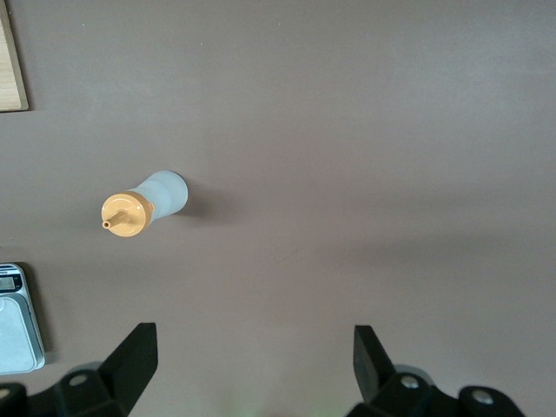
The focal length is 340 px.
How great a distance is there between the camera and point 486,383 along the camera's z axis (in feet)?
2.045

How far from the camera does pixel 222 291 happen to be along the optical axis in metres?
0.586

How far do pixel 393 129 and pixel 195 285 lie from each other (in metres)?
0.417

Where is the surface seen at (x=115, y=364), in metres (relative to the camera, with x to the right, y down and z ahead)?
(-0.057, 0.054, 0.116)

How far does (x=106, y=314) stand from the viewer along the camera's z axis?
59.9 cm

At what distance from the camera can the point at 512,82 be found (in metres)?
0.502

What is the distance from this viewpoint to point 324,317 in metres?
0.595

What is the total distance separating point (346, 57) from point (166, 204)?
33.6cm

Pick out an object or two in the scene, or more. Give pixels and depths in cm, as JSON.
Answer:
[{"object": "bottle", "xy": [162, 195], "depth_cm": 44.0}]

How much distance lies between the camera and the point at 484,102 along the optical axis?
0.509 m

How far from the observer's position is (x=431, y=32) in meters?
0.488

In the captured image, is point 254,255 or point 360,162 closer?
point 360,162

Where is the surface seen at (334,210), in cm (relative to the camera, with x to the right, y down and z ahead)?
(8.8, 0.1, 55.1)

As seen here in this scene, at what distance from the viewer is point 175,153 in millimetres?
532

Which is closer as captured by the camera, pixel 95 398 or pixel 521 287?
pixel 95 398

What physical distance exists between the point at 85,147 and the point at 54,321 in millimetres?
326

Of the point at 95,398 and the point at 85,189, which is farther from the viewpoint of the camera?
the point at 85,189

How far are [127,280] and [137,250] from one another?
0.196ft
